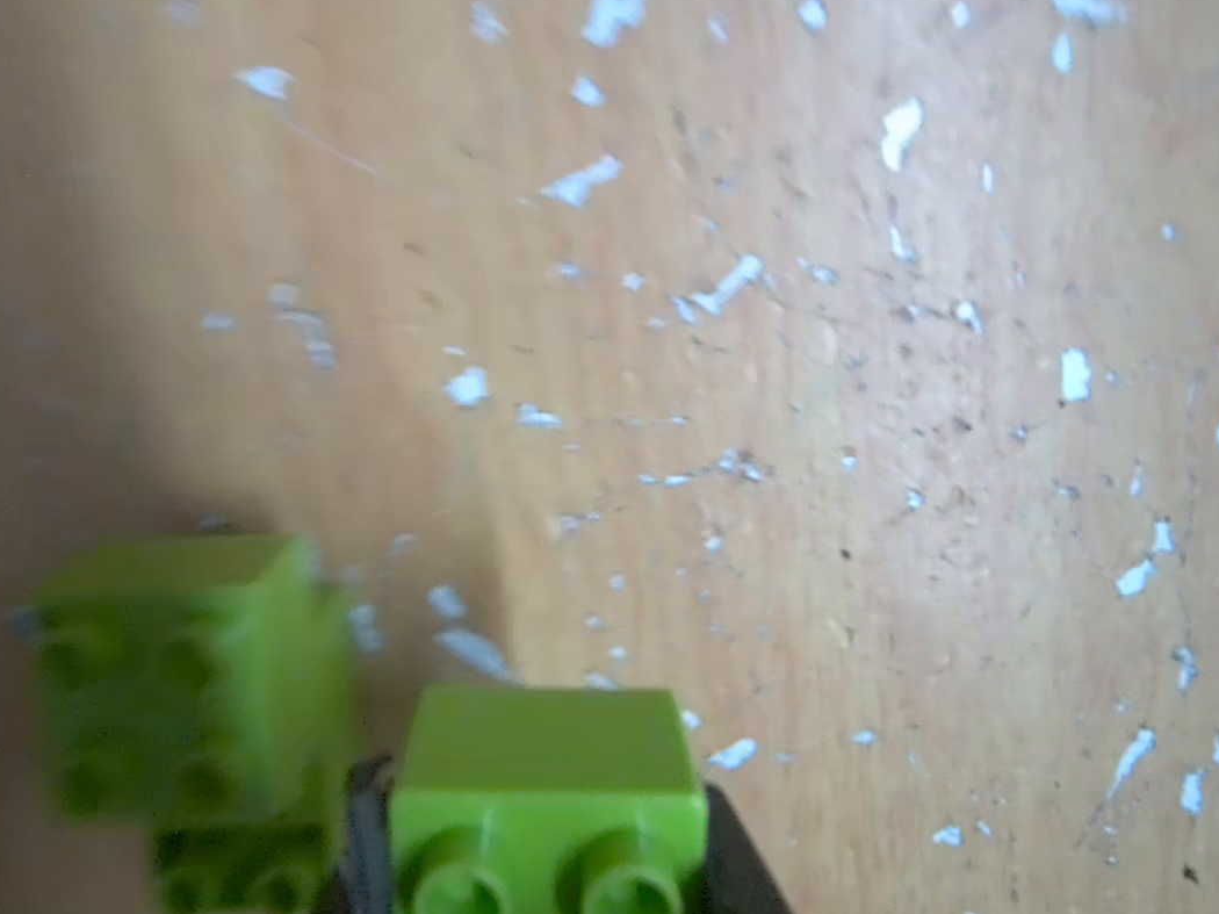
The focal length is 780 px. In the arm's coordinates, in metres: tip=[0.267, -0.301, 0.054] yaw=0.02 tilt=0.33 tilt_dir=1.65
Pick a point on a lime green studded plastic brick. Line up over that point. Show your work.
Lime green studded plastic brick: at (548, 800)
Going straight down, the gripper lands at: (534, 825)
Gap right in the image: about 0.002 m
Gap up in the image: about 0.017 m
Image right, in the arm's axes = (cos(yaw), sin(yaw)) = (cos(0.02), sin(0.02)) = (1.000, 0.020)
Image up, in the arm's axes = (-sin(yaw), cos(yaw)) = (-0.020, 1.000)
Move = gap right * image right + gap up * image up = 0.002 * (1.000, 0.020) + 0.017 * (-0.020, 1.000) = (0.002, 0.017) m
Target = tip + move = (0.267, -0.301) + (0.002, 0.017) = (0.269, -0.284) m
Distance to move = sqrt(0.002^2 + 0.017^2) = 0.017 m
Already lined up (within 0.02 m)? 0.017 < 0.02, so yes
